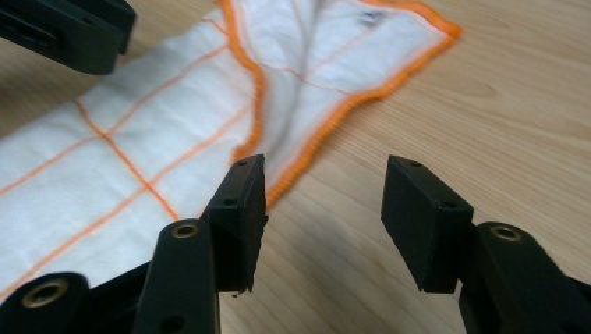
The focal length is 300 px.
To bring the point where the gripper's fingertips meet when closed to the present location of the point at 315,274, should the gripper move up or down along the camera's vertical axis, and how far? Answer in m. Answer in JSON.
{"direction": "down", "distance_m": 0.036}

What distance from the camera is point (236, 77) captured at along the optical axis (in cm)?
17.2

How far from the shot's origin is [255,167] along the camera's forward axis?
93 millimetres

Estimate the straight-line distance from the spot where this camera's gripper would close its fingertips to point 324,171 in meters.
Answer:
0.033

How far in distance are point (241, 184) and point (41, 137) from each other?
13.6 centimetres

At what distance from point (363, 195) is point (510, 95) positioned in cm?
10.4

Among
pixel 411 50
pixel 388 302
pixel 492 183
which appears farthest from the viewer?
pixel 411 50

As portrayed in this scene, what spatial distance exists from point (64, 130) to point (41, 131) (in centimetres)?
1.1

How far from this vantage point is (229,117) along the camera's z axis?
0.518ft

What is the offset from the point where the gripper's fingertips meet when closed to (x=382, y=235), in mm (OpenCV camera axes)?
(28, 22, 14)

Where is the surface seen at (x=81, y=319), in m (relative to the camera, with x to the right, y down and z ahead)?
(-0.038, 0.027, 0.053)

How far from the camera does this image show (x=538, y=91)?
163mm

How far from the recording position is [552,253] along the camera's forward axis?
4.65 inches

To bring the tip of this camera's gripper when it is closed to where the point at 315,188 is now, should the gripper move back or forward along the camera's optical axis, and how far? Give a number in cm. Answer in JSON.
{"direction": "forward", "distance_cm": 2.8}

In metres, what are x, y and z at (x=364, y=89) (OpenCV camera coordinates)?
(0.039, -0.043, 0.169)

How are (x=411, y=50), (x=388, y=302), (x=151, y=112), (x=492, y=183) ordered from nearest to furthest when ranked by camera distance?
1. (x=388, y=302)
2. (x=492, y=183)
3. (x=151, y=112)
4. (x=411, y=50)

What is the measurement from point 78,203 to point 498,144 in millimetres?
203

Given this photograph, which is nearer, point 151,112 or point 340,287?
point 340,287

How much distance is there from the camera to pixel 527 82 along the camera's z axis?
16.7cm

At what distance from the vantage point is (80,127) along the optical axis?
15.7 cm

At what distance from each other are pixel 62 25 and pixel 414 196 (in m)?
0.137

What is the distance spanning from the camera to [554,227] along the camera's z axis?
12.3 cm

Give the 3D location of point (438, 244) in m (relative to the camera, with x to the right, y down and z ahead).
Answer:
(0.031, 0.017, 0.066)

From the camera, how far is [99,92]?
16.8 cm

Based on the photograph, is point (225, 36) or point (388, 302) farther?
point (225, 36)

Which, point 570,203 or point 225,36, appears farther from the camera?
point 225,36

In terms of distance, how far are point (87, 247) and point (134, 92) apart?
0.084m
